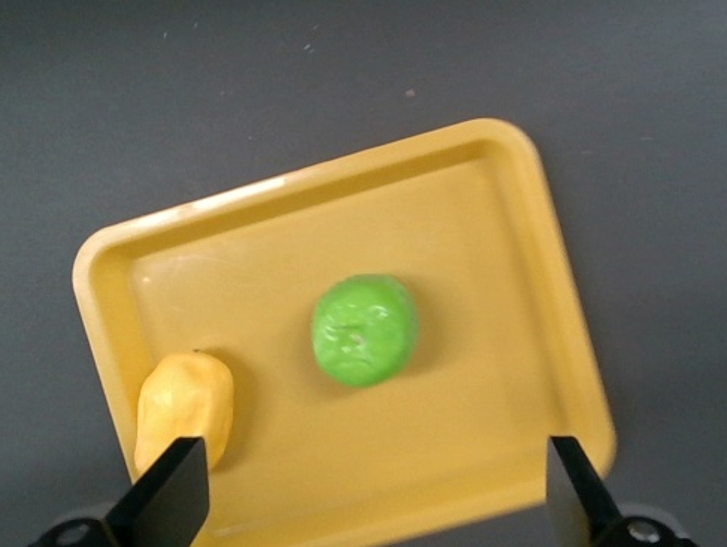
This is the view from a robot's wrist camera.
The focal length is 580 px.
Tell me how far into the scene the spot at pixel (547, 57) sits, measured from the camera. (in metres) 0.402
At what distance from the camera does the tray seen at (505, 402) appear, in metres? 0.418
What's the length of the vector from the potato seen at (187, 410) to the apple seen at (366, 329), in metres? 0.123
how far the tray seen at (505, 402) from the spot at pixel (547, 57)
(in metres) 0.251
